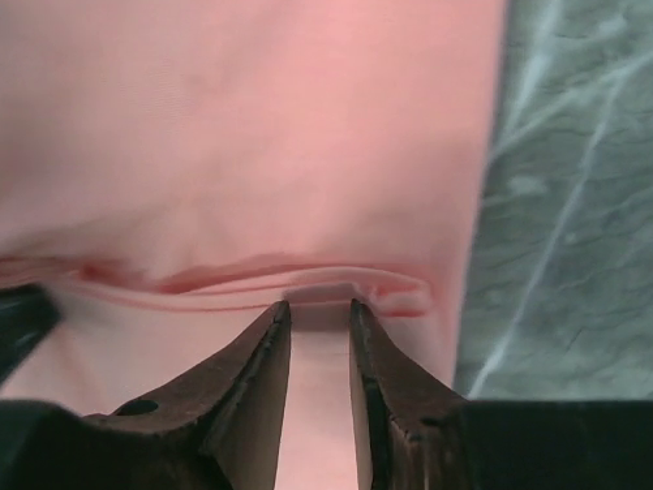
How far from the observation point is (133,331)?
0.176 meters

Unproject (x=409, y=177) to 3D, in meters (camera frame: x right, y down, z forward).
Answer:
(0.022, -0.018, 0.136)

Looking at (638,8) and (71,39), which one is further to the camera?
(71,39)

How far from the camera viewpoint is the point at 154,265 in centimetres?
16.4

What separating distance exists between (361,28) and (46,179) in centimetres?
10.9

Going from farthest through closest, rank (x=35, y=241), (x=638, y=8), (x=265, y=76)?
(x=35, y=241)
(x=265, y=76)
(x=638, y=8)

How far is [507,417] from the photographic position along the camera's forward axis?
33 mm

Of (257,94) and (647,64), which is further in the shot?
(257,94)

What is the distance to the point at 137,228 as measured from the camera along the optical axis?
0.159 m

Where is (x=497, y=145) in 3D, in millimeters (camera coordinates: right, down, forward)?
(44, -26, 131)

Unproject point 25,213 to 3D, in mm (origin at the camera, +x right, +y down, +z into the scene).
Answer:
(-97, -10, 166)

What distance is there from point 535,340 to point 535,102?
0.069 metres

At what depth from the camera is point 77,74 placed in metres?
0.149

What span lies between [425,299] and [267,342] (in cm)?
5.3

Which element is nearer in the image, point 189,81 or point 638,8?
point 638,8

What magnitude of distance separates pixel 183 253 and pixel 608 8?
0.426 feet

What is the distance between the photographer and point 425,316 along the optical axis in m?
0.150

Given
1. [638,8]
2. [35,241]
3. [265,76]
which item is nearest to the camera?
[638,8]

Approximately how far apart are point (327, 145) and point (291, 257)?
35 mm

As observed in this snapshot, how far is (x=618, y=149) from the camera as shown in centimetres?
12.3

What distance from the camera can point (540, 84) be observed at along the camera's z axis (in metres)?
0.122

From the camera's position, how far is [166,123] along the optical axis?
14.7 centimetres

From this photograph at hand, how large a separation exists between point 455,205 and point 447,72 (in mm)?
34
